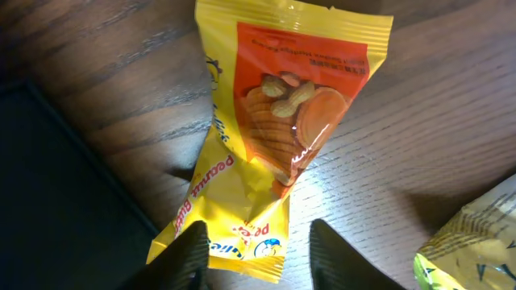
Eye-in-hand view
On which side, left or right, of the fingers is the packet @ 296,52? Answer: Right
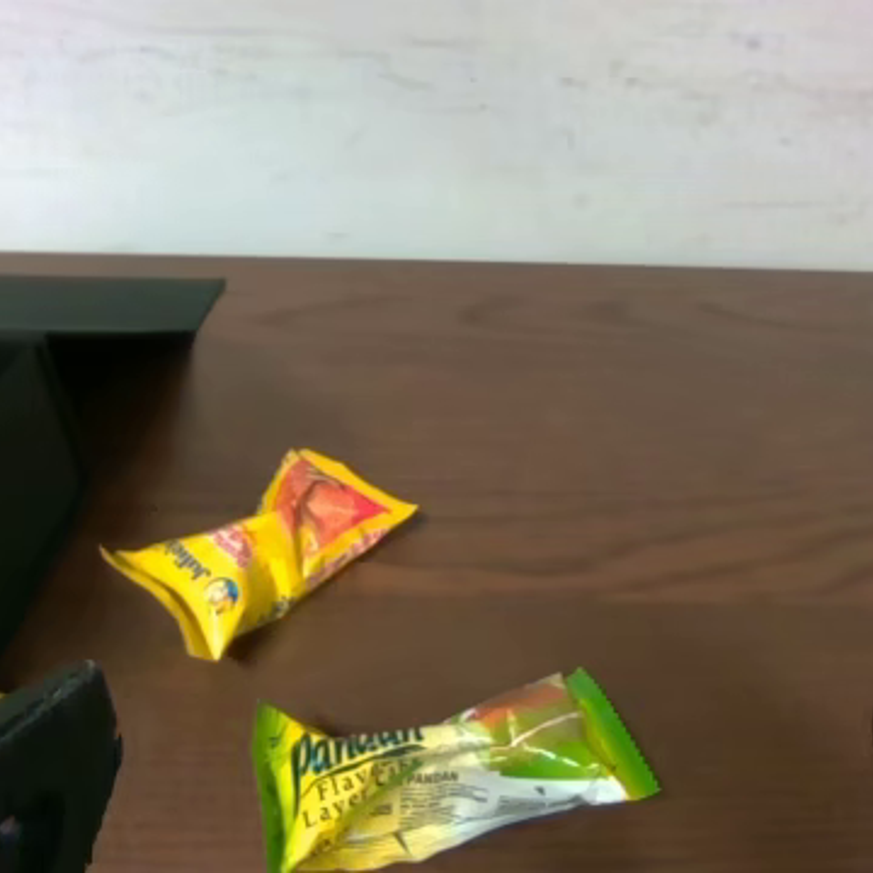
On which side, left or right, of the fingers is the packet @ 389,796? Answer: Left
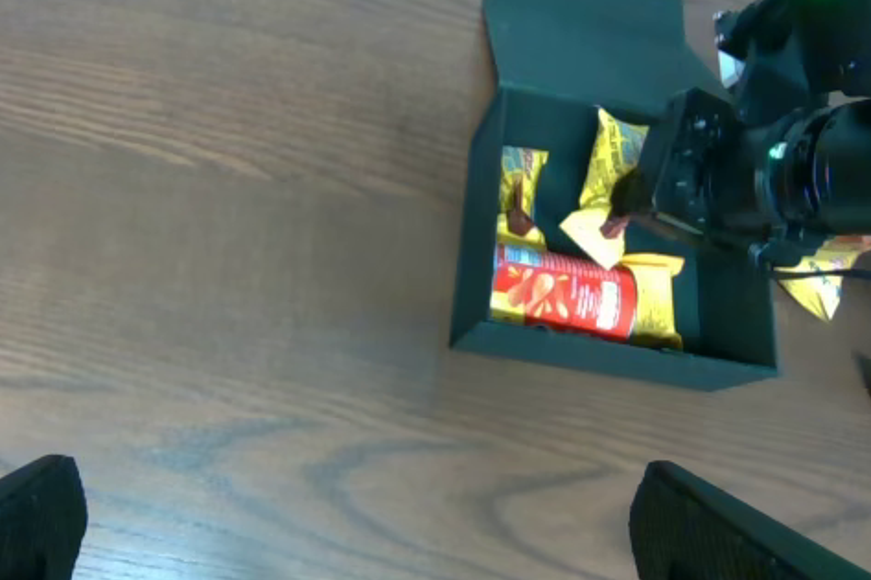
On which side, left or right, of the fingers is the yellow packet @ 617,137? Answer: Right
